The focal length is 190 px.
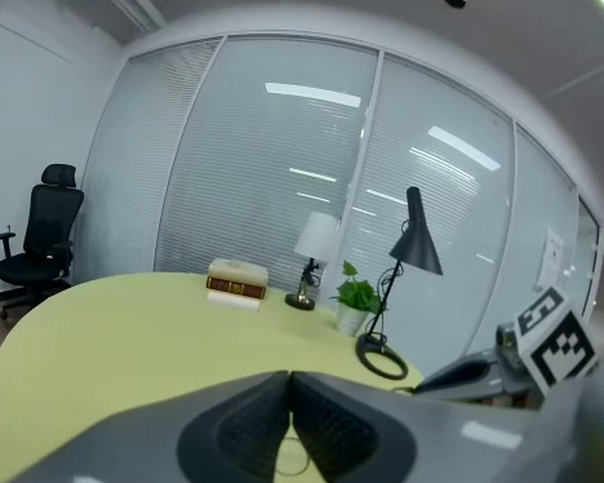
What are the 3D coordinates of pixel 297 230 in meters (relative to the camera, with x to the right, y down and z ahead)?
(-0.023, -0.059, 1.042)

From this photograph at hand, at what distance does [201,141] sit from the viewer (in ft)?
3.52

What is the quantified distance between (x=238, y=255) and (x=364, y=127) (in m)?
1.01

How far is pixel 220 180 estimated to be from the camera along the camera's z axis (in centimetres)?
106.4

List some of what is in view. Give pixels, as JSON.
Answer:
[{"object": "glasses", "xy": [307, 459]}]

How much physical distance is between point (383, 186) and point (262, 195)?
25.73 inches

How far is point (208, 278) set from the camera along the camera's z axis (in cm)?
65.1

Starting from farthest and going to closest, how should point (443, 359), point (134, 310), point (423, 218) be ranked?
1. point (443, 359)
2. point (423, 218)
3. point (134, 310)

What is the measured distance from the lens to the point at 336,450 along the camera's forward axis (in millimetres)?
50

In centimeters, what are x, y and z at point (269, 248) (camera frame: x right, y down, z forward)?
(-17.8, 3.7, 104.6)

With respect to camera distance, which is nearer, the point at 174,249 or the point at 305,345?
the point at 305,345

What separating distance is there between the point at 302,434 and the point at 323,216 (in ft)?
2.33

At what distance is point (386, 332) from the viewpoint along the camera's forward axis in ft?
3.30

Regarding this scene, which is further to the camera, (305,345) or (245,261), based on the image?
(245,261)

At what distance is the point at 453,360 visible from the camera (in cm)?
97.8

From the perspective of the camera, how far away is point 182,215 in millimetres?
1072

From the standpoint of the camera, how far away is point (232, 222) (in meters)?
1.06

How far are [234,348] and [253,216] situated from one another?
79.9cm
